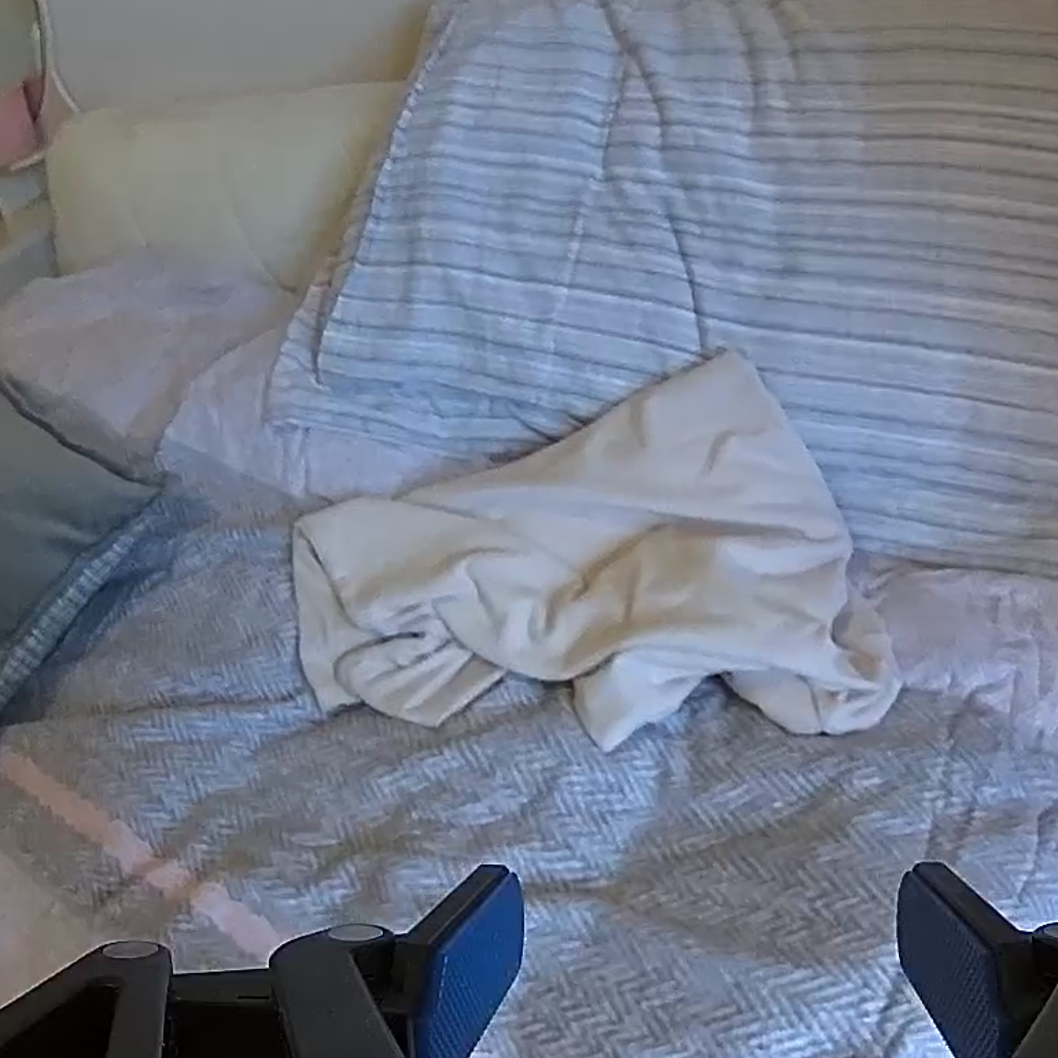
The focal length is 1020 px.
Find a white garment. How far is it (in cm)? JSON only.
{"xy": [675, 546], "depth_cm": 65.1}
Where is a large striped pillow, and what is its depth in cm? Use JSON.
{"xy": [965, 180], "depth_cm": 61.6}
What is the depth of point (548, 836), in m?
0.57
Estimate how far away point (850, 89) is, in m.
0.64
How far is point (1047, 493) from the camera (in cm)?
65.1
